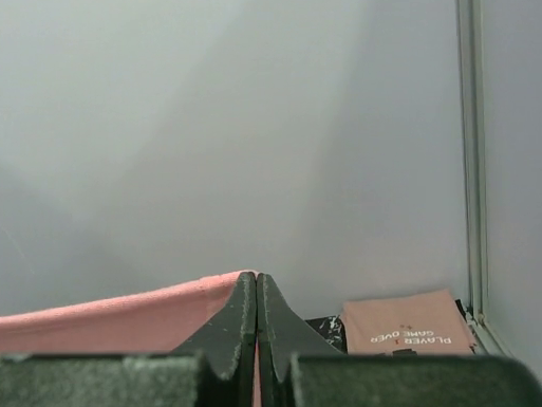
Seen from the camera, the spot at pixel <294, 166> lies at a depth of 81.0 cm.
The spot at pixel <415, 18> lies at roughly 70.9 cm from the camera.
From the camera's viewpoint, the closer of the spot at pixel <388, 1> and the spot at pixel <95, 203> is the spot at pixel <388, 1>.
